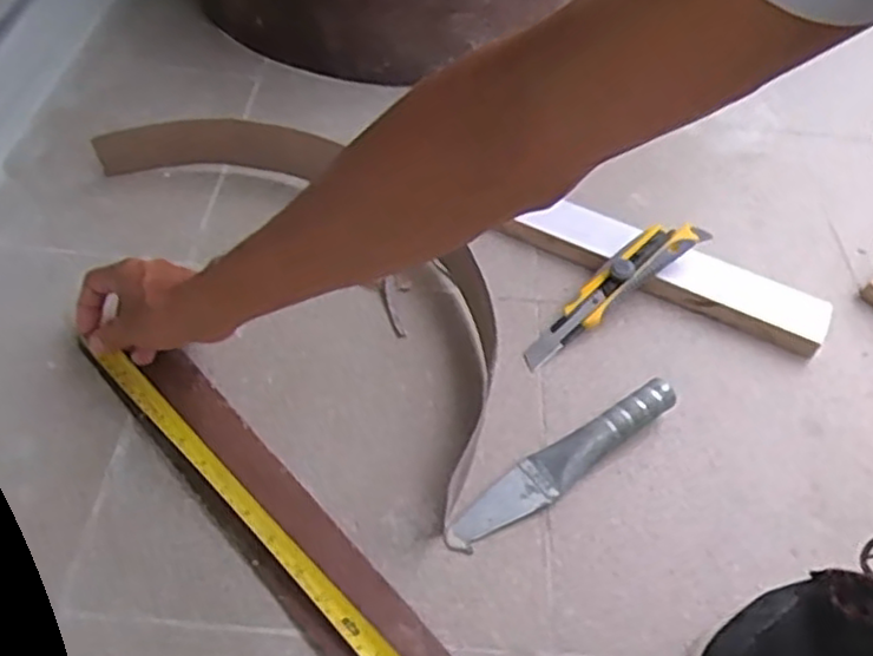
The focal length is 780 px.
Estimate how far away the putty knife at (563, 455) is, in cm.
55.9
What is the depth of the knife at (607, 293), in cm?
66.1
